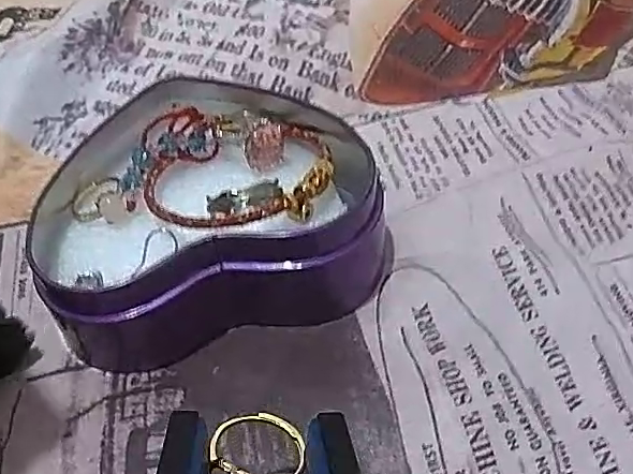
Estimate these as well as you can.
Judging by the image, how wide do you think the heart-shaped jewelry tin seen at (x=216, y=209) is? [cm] ~9.8 cm
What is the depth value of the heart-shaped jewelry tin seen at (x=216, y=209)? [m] ~0.184 m
